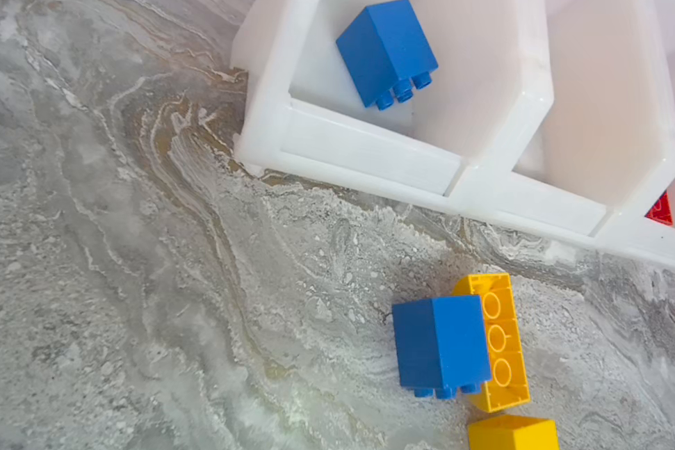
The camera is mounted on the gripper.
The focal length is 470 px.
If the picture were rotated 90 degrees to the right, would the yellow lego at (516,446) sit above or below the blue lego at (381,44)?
Below.
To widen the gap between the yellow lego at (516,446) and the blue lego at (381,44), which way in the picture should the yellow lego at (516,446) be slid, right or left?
Right.
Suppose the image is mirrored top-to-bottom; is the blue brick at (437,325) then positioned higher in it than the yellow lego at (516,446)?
No.
